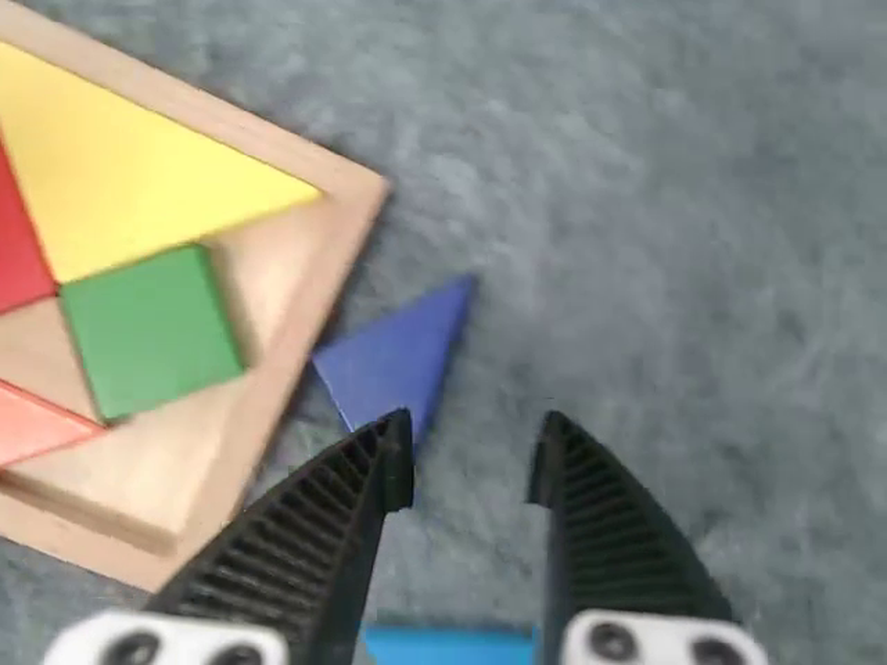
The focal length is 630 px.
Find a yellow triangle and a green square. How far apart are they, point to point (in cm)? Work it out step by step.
Yellow triangle: pixel (121, 183), depth ≈ 16.0 cm
Green square: pixel (146, 319), depth ≈ 15.9 cm
Difference across the image ≈ 3.5 cm
Depth difference = 16.0 − 15.9 = 0.1 cm
Total distance = √(difference across the image² + depth difference²) = √(3.5² + 0.1²) = 3.5 cm
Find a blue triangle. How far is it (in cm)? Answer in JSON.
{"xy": [390, 366], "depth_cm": 16.9}
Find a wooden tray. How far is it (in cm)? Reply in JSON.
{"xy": [121, 504], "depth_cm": 16.8}
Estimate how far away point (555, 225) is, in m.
0.180
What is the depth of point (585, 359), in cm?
18.1
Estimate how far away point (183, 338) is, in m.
0.160
